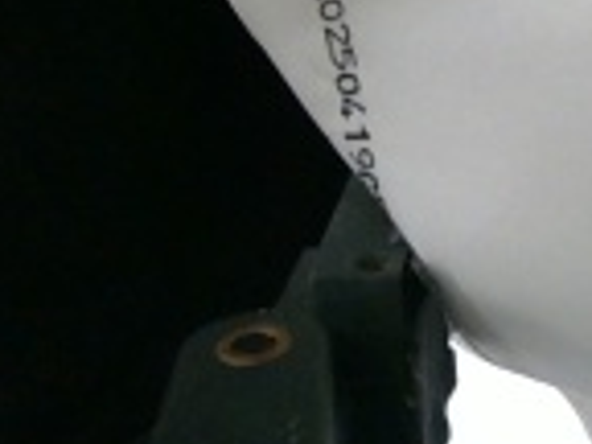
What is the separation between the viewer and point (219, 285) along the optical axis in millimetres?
1206

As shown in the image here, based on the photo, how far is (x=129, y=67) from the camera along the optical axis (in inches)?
46.98

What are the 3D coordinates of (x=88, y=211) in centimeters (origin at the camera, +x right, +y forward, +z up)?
(-23.8, 116.2, 1.6)

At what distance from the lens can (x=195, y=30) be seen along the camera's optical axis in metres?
1.230

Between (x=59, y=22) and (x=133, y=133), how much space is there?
15.9cm

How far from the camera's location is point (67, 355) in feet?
3.720

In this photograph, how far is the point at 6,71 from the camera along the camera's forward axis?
3.738 ft

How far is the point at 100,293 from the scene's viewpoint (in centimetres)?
115.7

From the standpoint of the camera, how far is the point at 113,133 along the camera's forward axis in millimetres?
1181

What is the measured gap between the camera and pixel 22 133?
1.140m

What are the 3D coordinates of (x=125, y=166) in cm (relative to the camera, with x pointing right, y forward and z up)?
(-20.2, 118.4, 7.1)

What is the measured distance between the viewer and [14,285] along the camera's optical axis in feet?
3.688

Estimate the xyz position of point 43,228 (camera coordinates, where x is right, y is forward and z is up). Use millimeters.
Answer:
(-282, 1141, -4)
